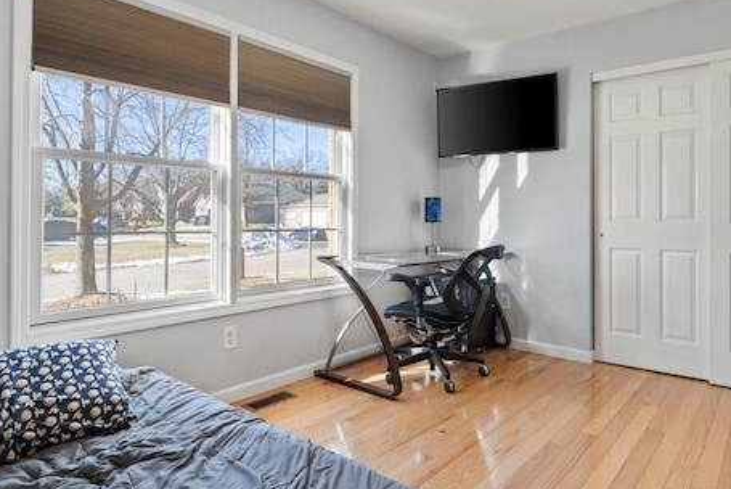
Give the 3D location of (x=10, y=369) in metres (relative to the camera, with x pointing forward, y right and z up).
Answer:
(1.65, -1.10, -0.39)

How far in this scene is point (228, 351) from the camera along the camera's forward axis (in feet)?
9.24

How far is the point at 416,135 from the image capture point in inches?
156

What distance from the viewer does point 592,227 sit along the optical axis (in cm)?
329

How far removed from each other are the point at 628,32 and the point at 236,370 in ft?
11.2

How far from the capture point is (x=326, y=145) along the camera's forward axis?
11.2 feet

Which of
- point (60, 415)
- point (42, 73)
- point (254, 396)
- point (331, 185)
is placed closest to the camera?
point (60, 415)

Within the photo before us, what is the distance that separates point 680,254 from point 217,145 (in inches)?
119

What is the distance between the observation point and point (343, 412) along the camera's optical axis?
2637 millimetres

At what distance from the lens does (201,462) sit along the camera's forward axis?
139 cm

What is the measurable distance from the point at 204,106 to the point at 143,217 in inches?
27.6

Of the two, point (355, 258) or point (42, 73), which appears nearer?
point (42, 73)

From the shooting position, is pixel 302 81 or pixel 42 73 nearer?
pixel 42 73

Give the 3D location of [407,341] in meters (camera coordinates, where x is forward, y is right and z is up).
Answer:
(3.85, 0.36, -0.79)

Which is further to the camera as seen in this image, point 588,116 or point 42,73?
point 588,116

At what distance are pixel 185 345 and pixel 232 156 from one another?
3.48ft

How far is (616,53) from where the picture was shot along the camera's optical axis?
3.07 m

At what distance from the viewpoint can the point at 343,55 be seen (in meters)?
3.33

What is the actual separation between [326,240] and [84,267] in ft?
4.83

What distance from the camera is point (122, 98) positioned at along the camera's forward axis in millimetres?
2435

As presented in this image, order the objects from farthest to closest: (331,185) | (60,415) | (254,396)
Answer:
(331,185) > (254,396) > (60,415)

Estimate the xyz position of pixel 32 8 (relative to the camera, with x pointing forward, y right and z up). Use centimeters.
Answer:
(208, -137, 99)

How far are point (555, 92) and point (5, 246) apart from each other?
11.0ft
